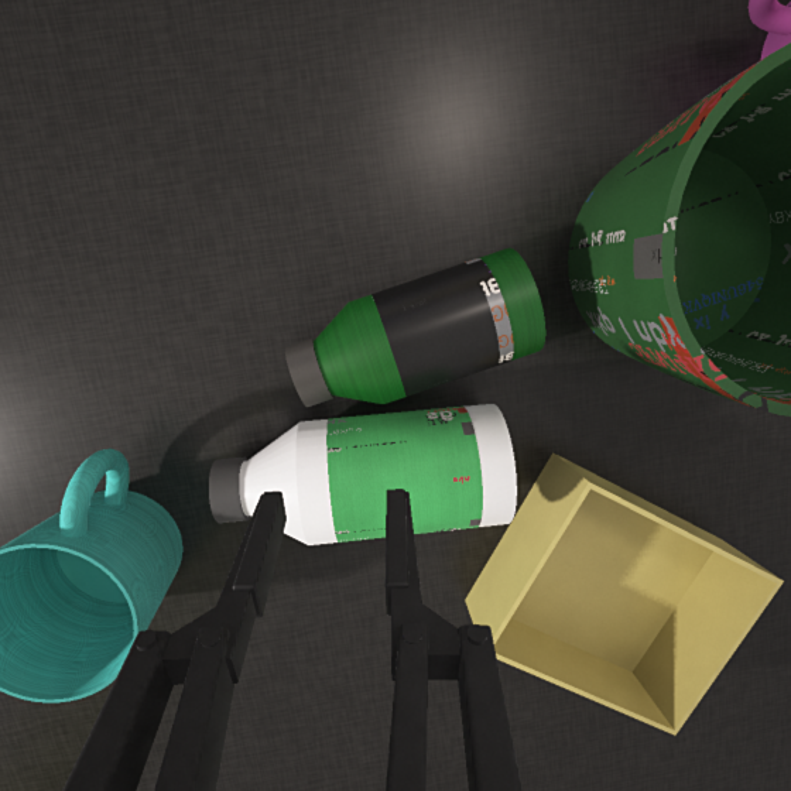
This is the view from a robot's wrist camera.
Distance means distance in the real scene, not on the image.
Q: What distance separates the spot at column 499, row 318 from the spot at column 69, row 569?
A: 25.9 cm.
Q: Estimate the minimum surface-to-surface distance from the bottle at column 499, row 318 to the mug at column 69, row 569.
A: 8.9 cm.
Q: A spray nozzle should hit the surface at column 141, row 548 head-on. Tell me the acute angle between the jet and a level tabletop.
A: 3 degrees.
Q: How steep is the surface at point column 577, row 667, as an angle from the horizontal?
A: 90 degrees.
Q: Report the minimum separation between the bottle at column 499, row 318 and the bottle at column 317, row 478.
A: 0.5 cm.
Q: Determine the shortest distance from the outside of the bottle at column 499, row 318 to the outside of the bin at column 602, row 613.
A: 6.4 cm.
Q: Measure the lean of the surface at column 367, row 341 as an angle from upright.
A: 73 degrees.
